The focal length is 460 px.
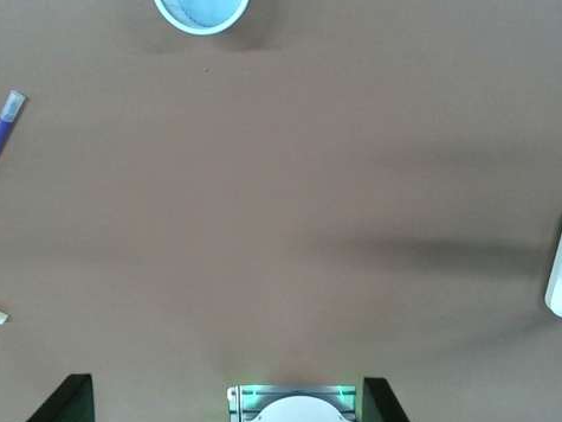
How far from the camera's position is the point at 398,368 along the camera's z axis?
68.5 cm

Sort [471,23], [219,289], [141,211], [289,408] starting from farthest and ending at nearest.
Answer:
[289,408] → [219,289] → [141,211] → [471,23]

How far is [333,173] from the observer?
0.574 m

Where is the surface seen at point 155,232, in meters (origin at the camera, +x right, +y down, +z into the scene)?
(-0.166, 0.029, 0.599)

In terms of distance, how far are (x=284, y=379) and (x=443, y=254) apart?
0.980 ft

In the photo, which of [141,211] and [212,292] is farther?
[212,292]

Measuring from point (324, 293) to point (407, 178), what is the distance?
0.629ft

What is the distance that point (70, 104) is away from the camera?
536 millimetres

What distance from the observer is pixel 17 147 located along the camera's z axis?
55.4 cm

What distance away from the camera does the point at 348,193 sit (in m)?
0.584

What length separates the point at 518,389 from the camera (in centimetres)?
70.3

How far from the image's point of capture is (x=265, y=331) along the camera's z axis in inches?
25.90

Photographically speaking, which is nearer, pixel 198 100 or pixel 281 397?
pixel 198 100

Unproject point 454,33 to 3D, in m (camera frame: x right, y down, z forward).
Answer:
(0.193, -0.196, 0.516)

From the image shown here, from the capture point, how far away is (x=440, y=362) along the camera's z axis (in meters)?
0.682

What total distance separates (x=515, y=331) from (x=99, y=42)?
0.670 m

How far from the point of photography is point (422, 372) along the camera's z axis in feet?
2.261

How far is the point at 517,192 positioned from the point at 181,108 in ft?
1.410

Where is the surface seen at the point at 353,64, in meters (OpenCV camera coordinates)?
(0.082, -0.166, 0.526)

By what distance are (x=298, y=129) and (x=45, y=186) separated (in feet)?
1.081

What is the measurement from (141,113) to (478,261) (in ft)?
1.562

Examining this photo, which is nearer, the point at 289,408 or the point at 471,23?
the point at 471,23

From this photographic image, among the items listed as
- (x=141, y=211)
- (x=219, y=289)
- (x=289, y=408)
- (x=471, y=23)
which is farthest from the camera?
(x=289, y=408)
